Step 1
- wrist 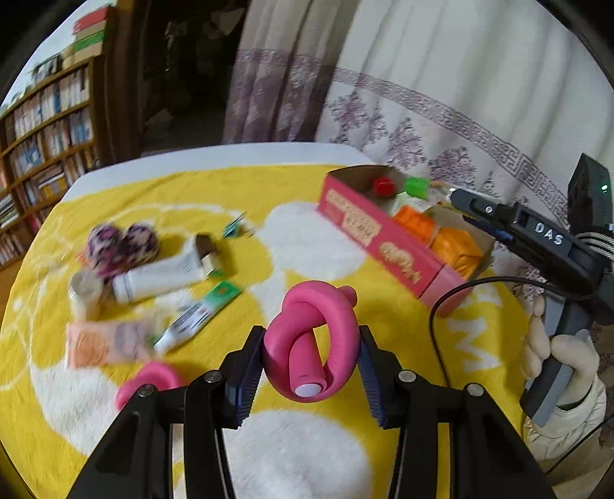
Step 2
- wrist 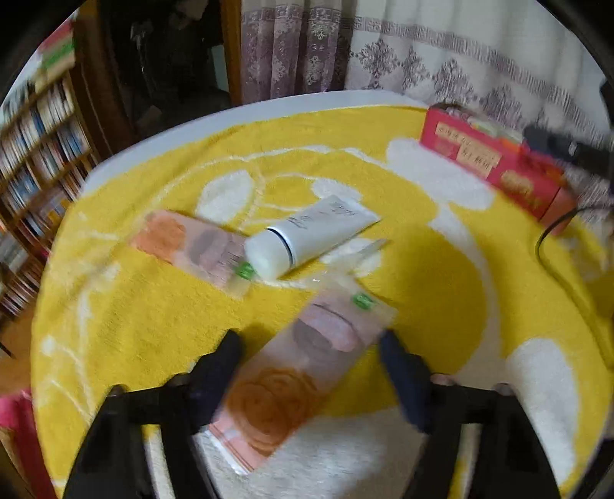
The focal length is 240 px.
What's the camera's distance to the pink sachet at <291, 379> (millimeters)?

100 mm.

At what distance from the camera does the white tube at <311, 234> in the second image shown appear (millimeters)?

138 mm.

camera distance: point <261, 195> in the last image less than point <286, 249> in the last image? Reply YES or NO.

NO.

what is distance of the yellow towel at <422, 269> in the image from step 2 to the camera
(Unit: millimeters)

146 mm.

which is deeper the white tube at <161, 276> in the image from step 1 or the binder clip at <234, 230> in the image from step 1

The binder clip.

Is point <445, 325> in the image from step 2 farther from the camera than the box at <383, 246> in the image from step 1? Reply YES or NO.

NO.

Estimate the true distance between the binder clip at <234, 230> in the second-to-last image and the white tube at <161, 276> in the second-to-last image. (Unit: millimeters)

104 mm.

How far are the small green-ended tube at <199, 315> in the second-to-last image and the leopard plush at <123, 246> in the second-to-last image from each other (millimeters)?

113 mm.

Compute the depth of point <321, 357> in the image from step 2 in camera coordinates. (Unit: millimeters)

105 mm.

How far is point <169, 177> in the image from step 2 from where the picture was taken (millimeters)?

219 mm.

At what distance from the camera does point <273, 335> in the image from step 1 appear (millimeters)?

99 mm.

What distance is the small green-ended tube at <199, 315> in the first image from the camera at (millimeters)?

186 mm.

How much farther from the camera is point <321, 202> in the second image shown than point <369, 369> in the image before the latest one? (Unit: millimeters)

86 mm.

